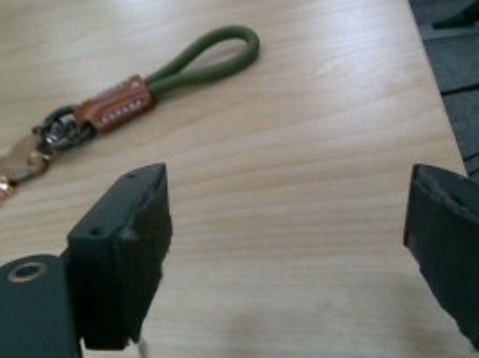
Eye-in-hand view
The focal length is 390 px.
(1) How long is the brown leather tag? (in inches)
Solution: 1.5
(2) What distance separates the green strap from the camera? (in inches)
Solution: 8.1
